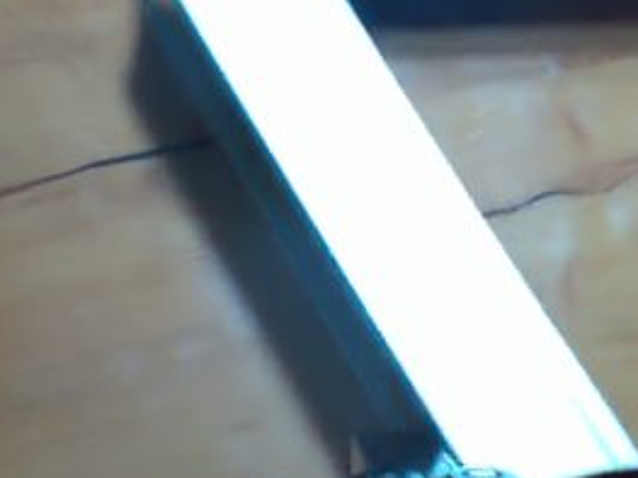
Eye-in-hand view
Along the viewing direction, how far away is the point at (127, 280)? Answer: 0.485m.
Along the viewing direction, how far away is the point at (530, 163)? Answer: 0.486m.
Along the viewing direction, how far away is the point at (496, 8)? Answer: 0.498m.
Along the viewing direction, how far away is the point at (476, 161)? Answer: 0.488m.
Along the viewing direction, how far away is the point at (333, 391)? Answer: 0.475m.
